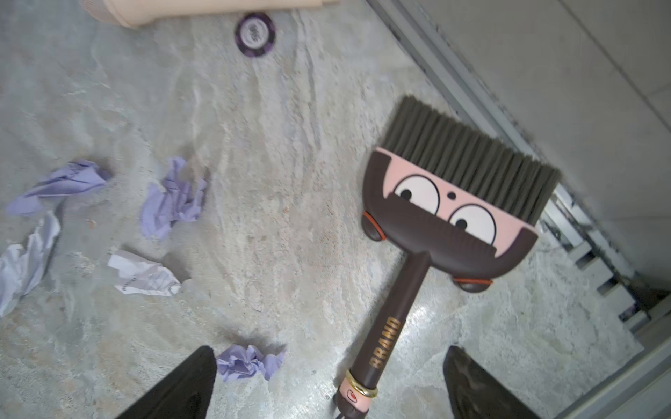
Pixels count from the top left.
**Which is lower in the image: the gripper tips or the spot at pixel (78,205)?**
the gripper tips

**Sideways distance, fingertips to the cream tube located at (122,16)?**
17.6 cm to the left

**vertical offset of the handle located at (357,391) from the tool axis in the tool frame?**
11.2 cm down

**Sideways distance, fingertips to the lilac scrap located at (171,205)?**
13.3 cm to the left

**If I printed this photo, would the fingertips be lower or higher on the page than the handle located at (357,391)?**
higher

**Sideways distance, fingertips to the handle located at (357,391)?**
3.0 cm to the right

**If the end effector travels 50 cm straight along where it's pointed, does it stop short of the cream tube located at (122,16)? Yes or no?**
no

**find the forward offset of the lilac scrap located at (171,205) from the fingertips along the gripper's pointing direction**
13.4 cm

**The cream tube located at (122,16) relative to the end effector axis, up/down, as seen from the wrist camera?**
15.1 cm up

